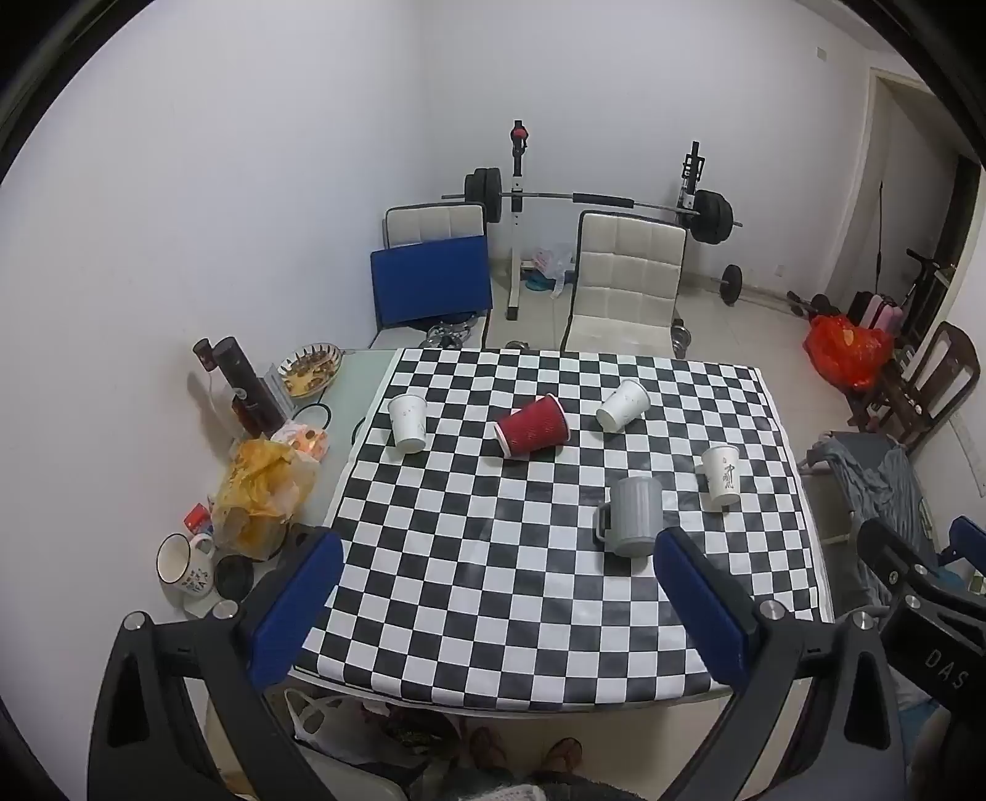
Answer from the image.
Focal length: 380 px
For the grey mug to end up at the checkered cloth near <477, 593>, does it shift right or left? left
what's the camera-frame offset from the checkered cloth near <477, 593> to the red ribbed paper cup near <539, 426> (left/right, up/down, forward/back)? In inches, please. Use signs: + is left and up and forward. (-3.8, 9.4, 4.4)
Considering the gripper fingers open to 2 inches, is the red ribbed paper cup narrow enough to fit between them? No.
